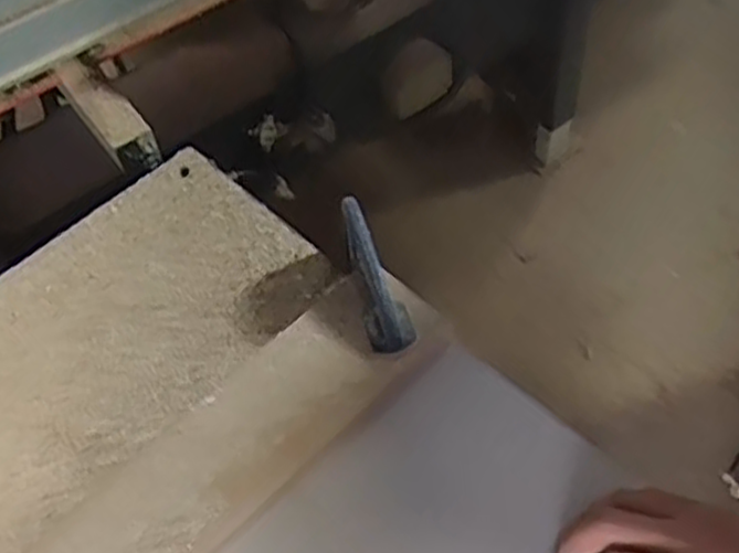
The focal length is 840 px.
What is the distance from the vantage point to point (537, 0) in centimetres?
155.6

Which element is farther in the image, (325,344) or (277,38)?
(277,38)

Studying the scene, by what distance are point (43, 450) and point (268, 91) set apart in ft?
2.422

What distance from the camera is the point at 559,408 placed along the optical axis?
155.9 centimetres

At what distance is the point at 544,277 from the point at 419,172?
422mm

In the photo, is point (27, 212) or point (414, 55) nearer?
point (27, 212)

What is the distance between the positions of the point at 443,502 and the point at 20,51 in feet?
1.826

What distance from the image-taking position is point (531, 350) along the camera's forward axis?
5.279ft

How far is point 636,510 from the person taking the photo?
0.513 metres

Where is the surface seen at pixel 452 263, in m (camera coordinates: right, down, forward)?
(0.168, -0.027, 1.712)

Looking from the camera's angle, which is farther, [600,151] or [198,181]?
[600,151]

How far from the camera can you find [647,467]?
1.494 m

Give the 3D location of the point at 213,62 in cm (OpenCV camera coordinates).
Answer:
(-21.4, -29.5, 116.6)

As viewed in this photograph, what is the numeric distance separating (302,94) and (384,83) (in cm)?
20.5

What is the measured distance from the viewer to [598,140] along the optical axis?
1.887 metres

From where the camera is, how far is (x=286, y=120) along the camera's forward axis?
1.294 m

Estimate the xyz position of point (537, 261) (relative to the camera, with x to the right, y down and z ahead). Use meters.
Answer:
(0.351, -0.032, 1.762)

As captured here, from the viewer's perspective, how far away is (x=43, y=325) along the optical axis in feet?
2.296

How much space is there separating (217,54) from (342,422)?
2.373 ft

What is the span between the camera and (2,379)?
66.6cm

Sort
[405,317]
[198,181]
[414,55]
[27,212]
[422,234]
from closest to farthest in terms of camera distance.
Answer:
1. [405,317]
2. [198,181]
3. [27,212]
4. [414,55]
5. [422,234]

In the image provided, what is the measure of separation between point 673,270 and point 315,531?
4.385 ft

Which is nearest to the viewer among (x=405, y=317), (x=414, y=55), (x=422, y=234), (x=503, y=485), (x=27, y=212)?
(x=503, y=485)
